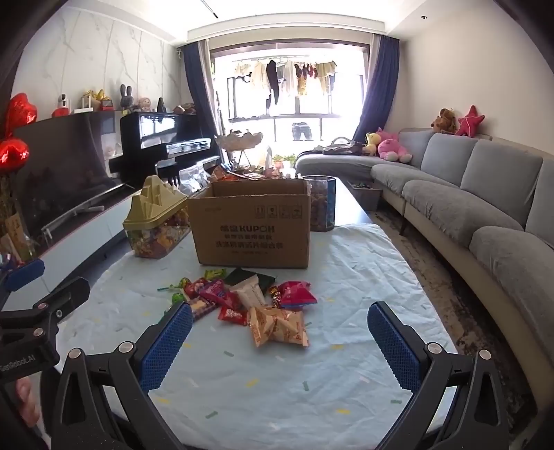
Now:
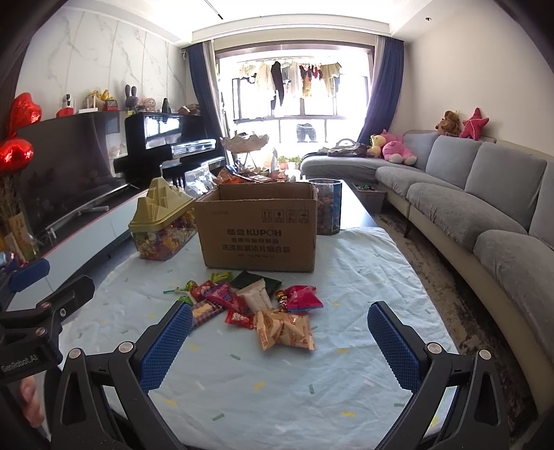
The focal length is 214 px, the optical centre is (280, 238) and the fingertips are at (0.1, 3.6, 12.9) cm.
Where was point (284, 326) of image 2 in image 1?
[277, 322]
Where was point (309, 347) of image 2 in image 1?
[303, 343]
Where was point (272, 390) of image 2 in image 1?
[265, 387]
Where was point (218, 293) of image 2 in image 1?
[212, 290]
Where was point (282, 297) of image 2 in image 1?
[275, 293]
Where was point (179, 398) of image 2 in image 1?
[171, 396]
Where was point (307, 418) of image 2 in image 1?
[301, 415]
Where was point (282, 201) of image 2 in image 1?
[275, 197]
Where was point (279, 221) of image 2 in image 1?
[273, 217]
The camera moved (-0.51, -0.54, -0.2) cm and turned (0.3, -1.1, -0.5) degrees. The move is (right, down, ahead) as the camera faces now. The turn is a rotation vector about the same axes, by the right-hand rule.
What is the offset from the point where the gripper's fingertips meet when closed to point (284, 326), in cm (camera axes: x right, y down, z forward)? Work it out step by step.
Match in image 1: (277, 322)
Lens distortion: small
Corrected for the turn = (277, 322) rotated by (-0.3, 1.1, 0.5) degrees = (280, 323)
Disparity in x = 280 - 284 = -4 px, too small to triangulate
Depth by eye ≈ 26.1 cm
Right of the camera ≈ 0.5 cm
Down from the camera ≈ 11.5 cm
From the fingertips = (right, down, depth) - fingertips = (0.5, 11.5, 26.1) - (0.1, 3.6, 12.9) = (0.4, 7.9, 13.2) cm
Between the fingers? no
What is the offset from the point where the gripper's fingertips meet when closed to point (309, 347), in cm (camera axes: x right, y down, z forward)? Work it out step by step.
Match in image 1: (303, 343)
Lens distortion: too large to triangulate
Depth by eye ≈ 25.1 cm
Right of the camera ≈ 3.8 cm
Down from the camera ≈ 14.1 cm
From the fingertips = (right, down, depth) - fingertips = (3.8, 14.1, 25.1) - (0.1, 3.6, 12.9) = (3.7, 10.5, 12.2) cm
Between the fingers? no
